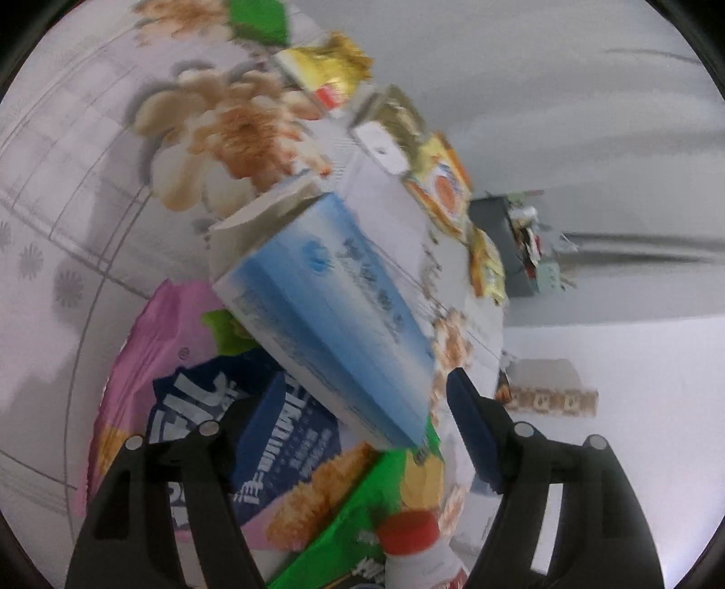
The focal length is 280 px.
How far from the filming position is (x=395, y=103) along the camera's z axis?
190mm

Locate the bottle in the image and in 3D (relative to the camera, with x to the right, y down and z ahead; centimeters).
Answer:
[408,534], at (3.2, 16.1, 14.5)

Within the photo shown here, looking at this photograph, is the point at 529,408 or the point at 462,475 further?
the point at 529,408

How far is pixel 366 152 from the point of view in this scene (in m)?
0.200

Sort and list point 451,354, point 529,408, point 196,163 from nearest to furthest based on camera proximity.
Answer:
point 196,163 → point 451,354 → point 529,408

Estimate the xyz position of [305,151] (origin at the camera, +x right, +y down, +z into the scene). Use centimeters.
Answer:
(-3.7, -9.9, 15.9)

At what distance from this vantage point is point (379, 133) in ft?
0.602

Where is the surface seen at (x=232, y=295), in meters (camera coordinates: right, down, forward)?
(-0.048, -0.003, 0.096)

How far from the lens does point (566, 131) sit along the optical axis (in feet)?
1.767

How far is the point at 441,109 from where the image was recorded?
65.1 cm

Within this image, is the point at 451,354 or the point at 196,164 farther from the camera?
the point at 451,354

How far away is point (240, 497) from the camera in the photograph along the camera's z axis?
0.363 feet

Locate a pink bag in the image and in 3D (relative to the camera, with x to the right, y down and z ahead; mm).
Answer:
(150,344), at (-88, 16, 91)

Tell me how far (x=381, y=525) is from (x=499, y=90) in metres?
0.912

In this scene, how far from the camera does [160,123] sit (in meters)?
0.090

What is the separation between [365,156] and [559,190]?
1.097 meters

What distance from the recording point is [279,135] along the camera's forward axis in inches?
5.69

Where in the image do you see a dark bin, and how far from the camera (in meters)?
(502, 242), 0.905 meters

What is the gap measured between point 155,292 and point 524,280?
49.93 inches

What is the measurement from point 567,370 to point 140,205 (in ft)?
6.813

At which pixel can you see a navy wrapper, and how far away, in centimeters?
[195,407], 10.0 centimeters

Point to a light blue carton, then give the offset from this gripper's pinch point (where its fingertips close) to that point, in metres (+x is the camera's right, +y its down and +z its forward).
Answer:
(326, 308), offset (-0.014, -0.033, -0.020)
